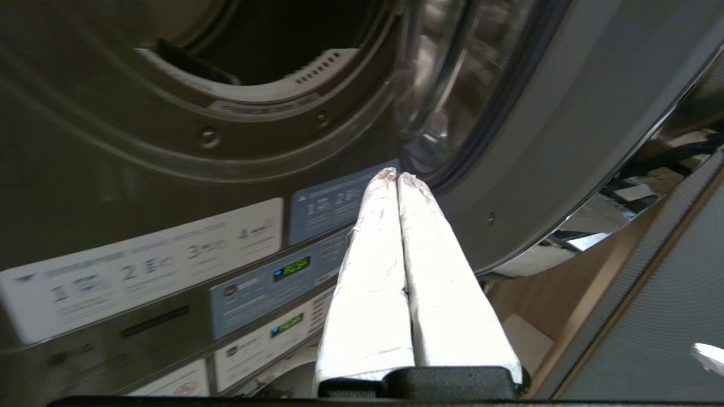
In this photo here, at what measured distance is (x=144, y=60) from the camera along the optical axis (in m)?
0.351

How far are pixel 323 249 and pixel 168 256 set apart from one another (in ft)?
0.887

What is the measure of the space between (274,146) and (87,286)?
25.5 centimetres

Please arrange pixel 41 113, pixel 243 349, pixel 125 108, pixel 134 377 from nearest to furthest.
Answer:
pixel 41 113 → pixel 125 108 → pixel 134 377 → pixel 243 349

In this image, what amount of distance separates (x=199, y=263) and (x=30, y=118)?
224mm

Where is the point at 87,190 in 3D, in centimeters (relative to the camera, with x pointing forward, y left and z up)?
(34.4, 25.5, 1.5)

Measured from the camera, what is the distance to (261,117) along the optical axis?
18.12 inches

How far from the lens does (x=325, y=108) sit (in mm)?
528

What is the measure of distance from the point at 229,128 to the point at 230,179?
0.202ft

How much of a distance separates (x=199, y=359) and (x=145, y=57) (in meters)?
0.404

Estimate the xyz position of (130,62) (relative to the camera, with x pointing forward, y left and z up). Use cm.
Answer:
(34.4, 21.3, 13.4)

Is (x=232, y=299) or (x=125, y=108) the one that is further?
(x=232, y=299)

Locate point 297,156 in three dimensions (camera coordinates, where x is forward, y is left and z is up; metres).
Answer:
(0.521, 0.089, 0.070)

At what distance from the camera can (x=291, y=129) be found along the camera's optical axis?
19.60 inches

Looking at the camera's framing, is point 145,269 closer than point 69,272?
No

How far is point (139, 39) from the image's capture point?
342 mm

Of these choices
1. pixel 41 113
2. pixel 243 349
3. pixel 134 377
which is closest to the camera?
pixel 41 113

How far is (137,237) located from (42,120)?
13.8 centimetres

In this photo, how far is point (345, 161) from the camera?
0.596m

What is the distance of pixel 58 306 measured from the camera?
1.183 ft

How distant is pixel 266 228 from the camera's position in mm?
522

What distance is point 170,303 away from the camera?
0.454 m
